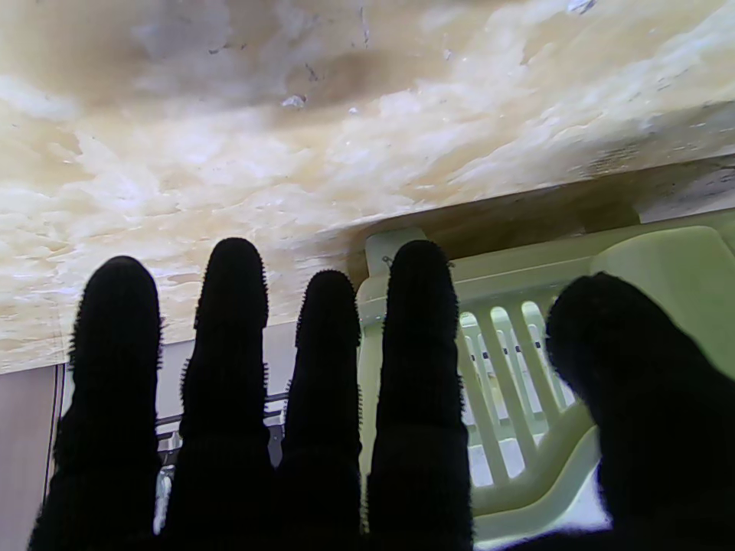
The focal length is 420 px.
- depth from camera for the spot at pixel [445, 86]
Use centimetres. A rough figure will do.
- 17 cm
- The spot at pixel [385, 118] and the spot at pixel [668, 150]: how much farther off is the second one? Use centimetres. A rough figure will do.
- 10 cm
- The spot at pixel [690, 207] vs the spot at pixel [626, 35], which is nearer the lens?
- the spot at pixel [626, 35]
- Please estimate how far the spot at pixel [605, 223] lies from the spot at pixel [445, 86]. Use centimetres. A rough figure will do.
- 33 cm
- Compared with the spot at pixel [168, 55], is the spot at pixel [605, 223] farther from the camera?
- yes
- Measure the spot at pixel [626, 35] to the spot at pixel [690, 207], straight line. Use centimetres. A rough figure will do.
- 34 cm
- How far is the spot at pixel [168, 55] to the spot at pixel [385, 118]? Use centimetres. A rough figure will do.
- 9 cm
